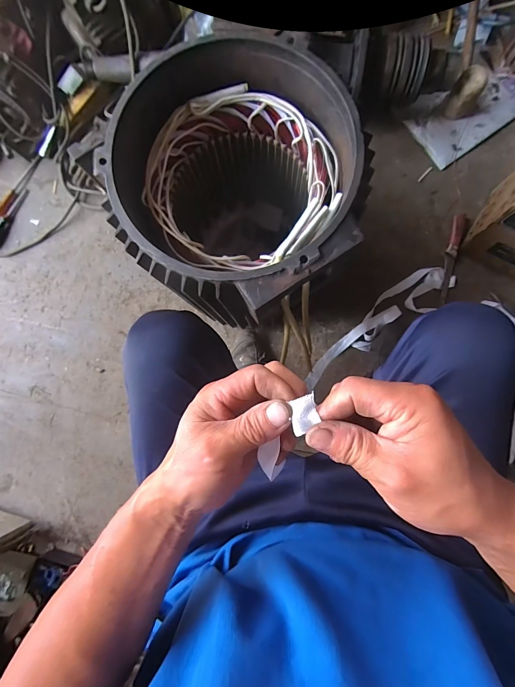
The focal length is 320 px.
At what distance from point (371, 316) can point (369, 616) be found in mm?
684

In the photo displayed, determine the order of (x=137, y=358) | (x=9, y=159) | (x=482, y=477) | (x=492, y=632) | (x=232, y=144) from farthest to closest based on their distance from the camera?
(x=9, y=159), (x=232, y=144), (x=137, y=358), (x=492, y=632), (x=482, y=477)

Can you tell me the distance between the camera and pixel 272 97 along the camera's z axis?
49.0 centimetres

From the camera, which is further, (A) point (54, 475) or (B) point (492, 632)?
(A) point (54, 475)

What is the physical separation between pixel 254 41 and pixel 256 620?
26.40 inches

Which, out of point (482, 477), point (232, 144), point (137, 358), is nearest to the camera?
point (482, 477)

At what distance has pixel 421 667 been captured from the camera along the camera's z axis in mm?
207

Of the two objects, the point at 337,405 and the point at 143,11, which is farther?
the point at 143,11

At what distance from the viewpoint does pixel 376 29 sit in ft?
2.383

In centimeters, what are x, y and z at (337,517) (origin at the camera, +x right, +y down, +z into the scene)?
(9.1, 19.8, 36.1)

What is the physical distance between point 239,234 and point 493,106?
0.778 metres

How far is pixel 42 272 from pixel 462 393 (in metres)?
1.036

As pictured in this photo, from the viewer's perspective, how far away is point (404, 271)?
0.845 meters

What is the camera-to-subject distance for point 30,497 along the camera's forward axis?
33.17 inches

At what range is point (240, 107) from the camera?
514 mm

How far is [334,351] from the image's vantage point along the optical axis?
82.0 centimetres

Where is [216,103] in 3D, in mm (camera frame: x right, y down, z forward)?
(-65, -378, 499)

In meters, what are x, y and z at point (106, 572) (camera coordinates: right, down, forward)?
(-0.116, 0.176, 0.243)

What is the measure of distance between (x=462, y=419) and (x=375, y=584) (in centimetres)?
18.5

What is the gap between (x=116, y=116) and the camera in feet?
1.429

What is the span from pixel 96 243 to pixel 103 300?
18.1 cm

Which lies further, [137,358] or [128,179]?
[128,179]

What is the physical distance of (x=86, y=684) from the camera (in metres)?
0.238
